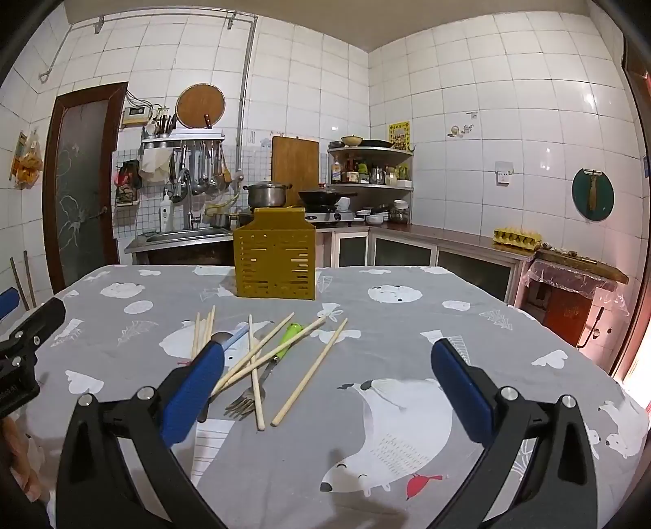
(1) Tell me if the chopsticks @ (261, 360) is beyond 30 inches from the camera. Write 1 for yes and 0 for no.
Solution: 0
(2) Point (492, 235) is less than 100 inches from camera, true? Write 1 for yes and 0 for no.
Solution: 1
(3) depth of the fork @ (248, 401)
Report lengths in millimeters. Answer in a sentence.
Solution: Relative to the camera, the fork @ (248, 401) sits at a depth of 208 millimeters.
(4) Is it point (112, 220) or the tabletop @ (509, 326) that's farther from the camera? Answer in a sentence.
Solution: Of the two, point (112, 220) and the tabletop @ (509, 326), the farther is point (112, 220).
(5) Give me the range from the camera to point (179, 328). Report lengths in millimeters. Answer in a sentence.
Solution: From the viewpoint of this photo, point (179, 328) is 327 millimeters away.
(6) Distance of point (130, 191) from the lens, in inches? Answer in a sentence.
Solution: Along the camera's viewing axis, point (130, 191) is 44.7 inches out.
